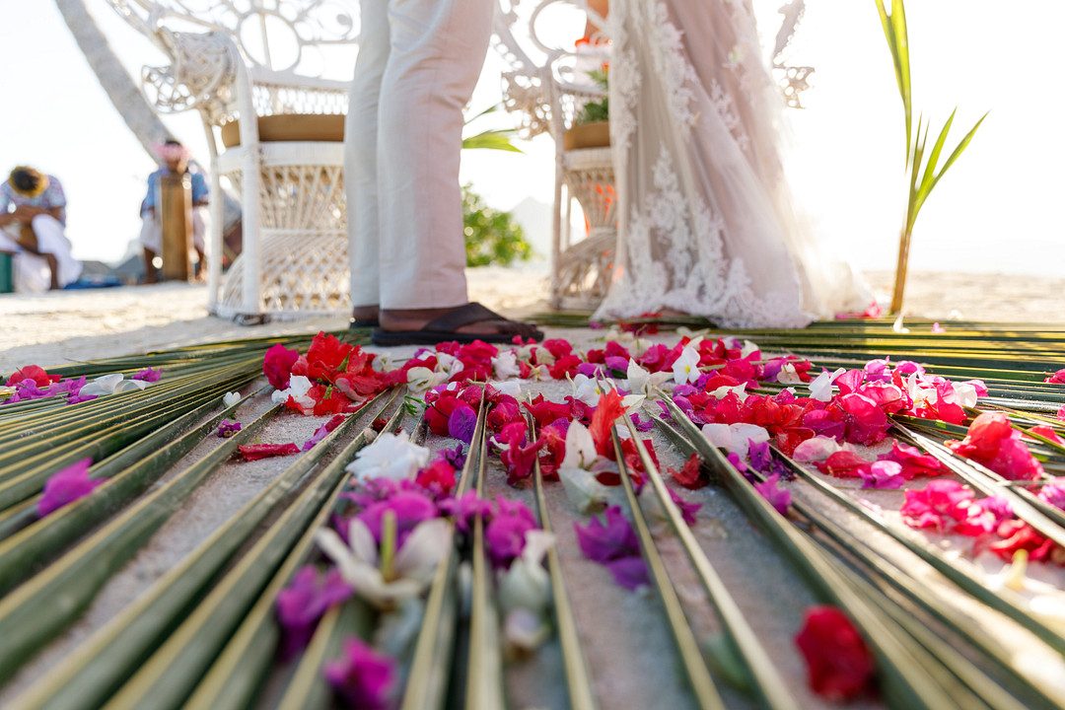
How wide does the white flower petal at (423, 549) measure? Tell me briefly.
Maybe 0.8 inches.

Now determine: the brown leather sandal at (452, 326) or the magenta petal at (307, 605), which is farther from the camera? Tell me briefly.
The brown leather sandal, I'd say.

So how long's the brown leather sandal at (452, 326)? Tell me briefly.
Roughly 9.7 inches.

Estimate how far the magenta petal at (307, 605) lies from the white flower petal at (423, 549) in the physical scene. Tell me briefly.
That's roughly 2.5 inches.

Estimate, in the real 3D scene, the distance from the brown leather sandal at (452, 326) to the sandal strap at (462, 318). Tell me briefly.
Roughly 0.9 inches in a straight line.

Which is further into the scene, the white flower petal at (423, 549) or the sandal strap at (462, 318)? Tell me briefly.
the sandal strap

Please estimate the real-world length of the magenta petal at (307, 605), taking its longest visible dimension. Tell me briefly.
I'd say 2.0 inches.

